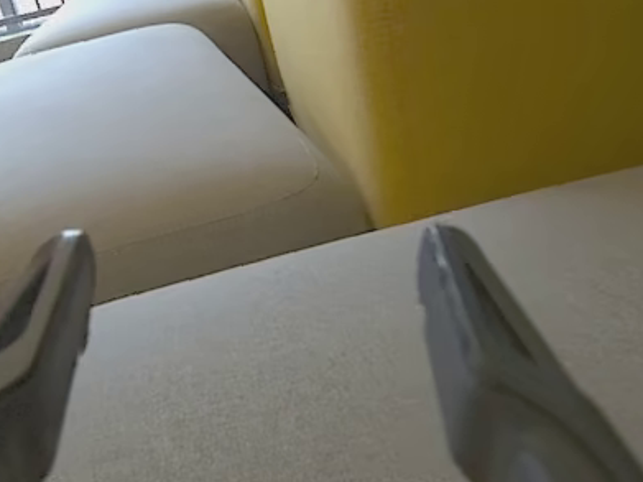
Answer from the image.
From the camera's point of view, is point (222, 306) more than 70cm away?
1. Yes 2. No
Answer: 2
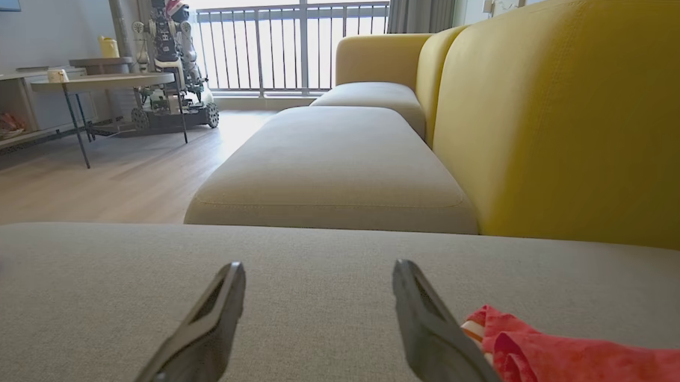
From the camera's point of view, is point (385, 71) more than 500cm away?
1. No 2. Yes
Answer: 1
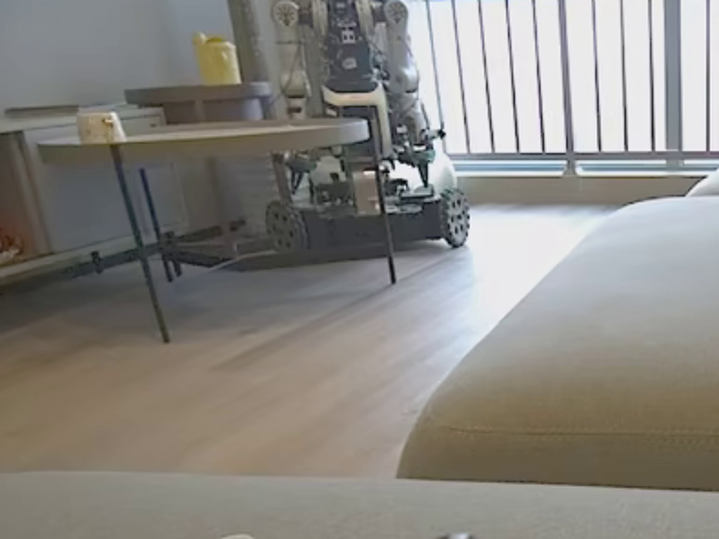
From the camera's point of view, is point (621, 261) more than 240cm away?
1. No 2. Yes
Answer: 1
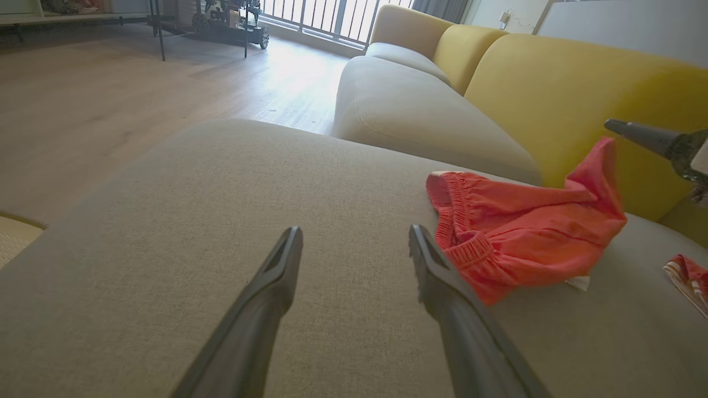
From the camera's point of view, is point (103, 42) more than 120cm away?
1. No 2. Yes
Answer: 2
